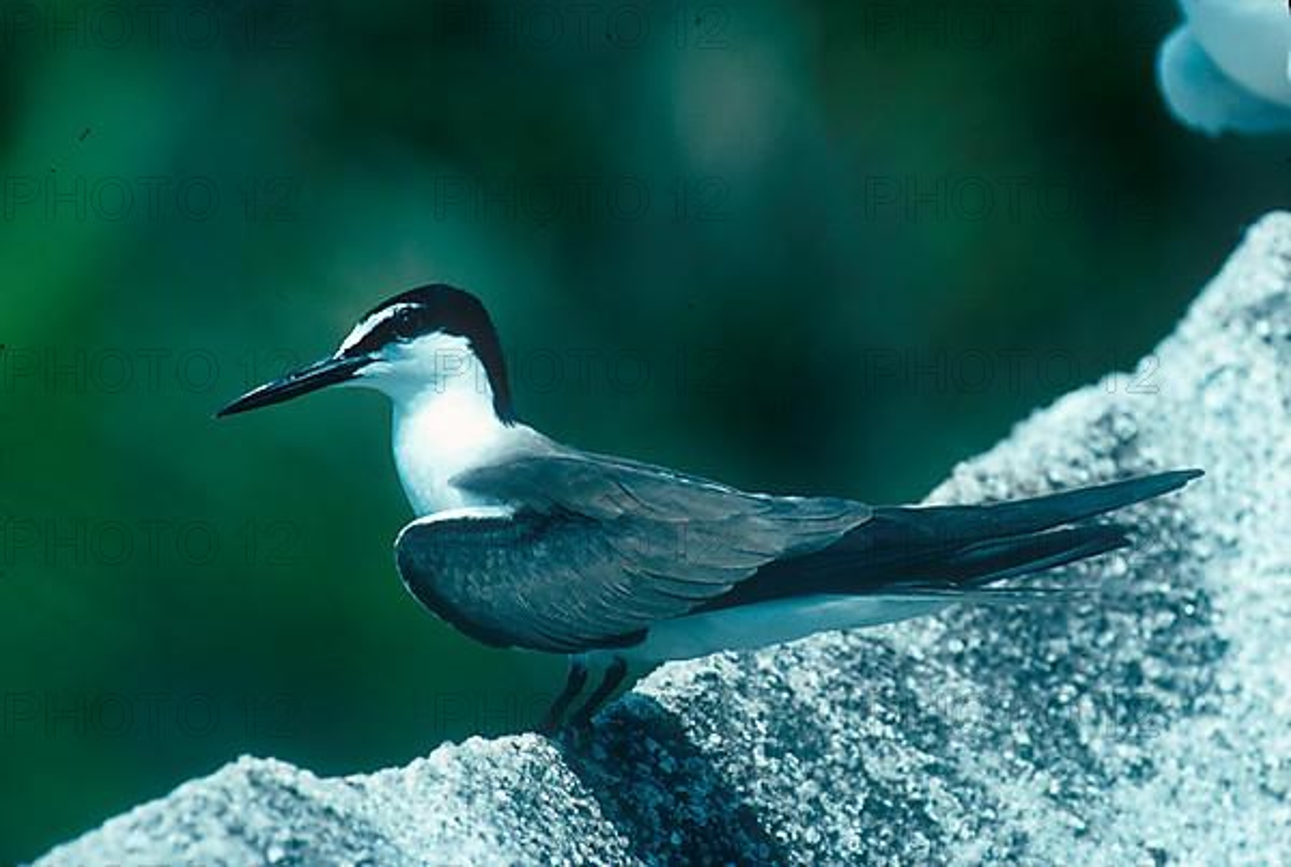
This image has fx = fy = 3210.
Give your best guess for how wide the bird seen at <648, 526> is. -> 3.7 inches
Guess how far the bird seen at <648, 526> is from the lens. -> 45.2 inches
